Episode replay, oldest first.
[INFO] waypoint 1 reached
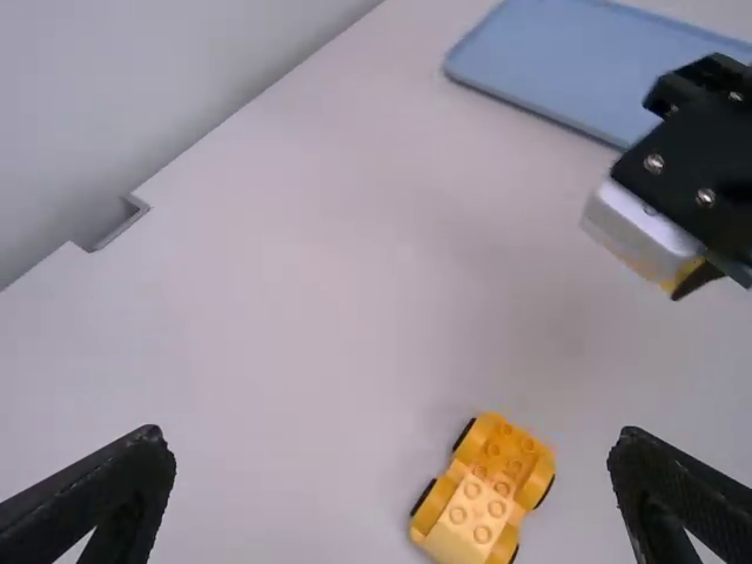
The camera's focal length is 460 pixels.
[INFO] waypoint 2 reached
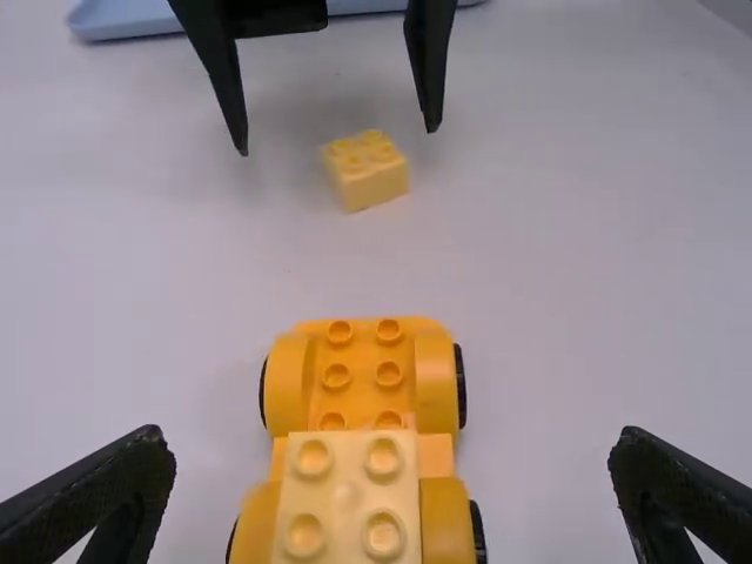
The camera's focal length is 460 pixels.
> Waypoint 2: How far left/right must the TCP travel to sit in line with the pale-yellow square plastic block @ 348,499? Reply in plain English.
Compared with the fingertips, the pale-yellow square plastic block @ 348,499 sits off to the side by 0.009 meters to the left.
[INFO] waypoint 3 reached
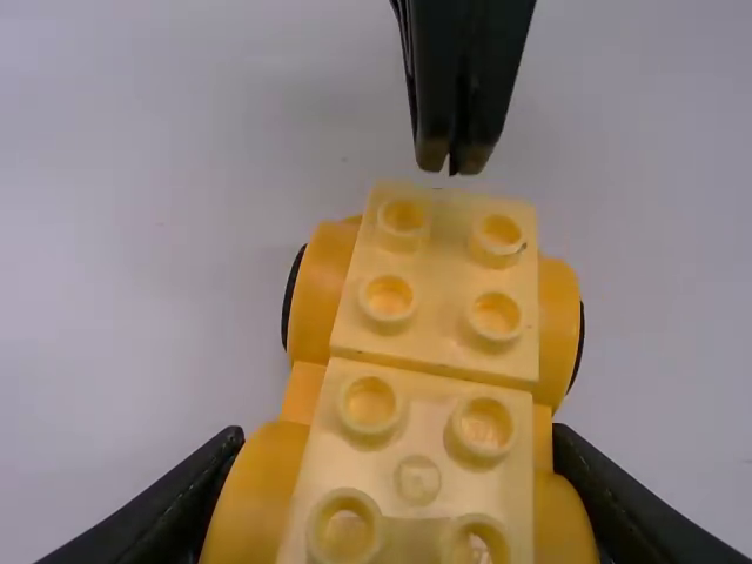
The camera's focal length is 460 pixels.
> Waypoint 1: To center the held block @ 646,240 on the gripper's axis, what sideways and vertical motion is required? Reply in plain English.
To point right at the held block @ 646,240, I need to shift 0.090 meters to the right and 0.017 meters up.
